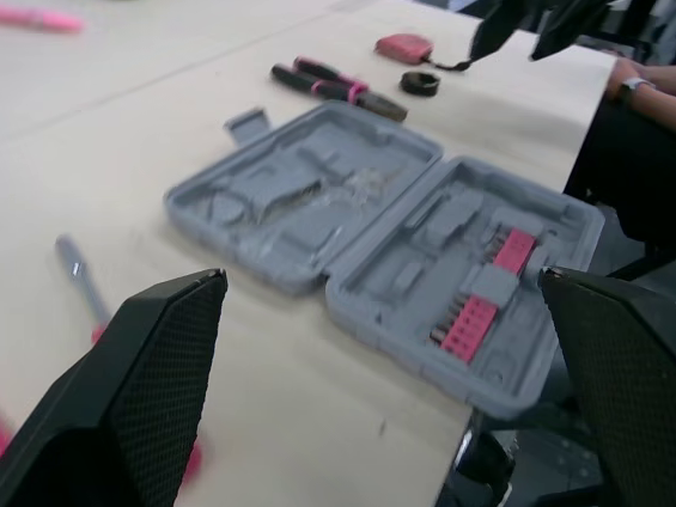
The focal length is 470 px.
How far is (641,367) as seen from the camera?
68 mm

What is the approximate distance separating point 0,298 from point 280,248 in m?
0.156

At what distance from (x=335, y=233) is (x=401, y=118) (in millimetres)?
194

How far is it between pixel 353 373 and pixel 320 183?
0.504 feet

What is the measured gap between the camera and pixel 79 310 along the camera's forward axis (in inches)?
10.16

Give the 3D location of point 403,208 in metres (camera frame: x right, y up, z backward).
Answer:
(0.045, 0.031, -0.320)

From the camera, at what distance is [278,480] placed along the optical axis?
0.664ft

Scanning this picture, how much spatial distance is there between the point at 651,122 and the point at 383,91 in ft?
2.066

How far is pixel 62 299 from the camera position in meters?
0.263

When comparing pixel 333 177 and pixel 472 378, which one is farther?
pixel 333 177

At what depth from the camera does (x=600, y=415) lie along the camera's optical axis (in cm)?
8.0

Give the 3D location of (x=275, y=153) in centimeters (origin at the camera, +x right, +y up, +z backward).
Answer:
(-4.9, 7.8, -36.6)

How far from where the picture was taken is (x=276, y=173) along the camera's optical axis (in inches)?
13.62

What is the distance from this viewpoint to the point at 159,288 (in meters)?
0.083

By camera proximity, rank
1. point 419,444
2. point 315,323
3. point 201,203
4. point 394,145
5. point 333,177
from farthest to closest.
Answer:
1. point 394,145
2. point 333,177
3. point 201,203
4. point 315,323
5. point 419,444

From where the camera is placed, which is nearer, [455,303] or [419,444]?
[419,444]

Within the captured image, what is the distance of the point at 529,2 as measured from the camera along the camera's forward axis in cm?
40.0
